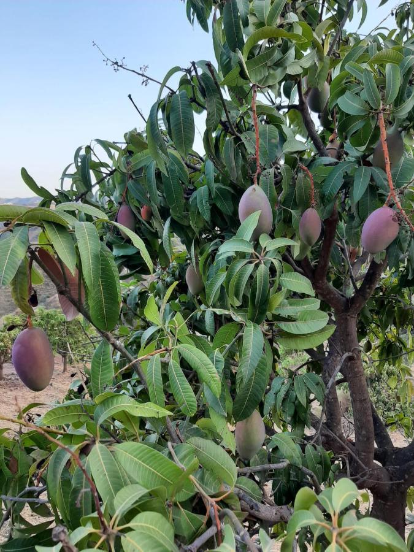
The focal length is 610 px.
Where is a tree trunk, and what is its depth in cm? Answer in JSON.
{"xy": [357, 389], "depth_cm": 187.3}
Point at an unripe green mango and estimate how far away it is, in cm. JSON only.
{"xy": [249, 435], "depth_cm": 124.1}
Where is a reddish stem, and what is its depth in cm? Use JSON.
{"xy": [255, 131], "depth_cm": 131.2}
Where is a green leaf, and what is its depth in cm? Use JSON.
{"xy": [105, 292], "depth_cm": 94.5}
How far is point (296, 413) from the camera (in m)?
1.59
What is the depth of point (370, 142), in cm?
141.0
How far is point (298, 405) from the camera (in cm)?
156.7
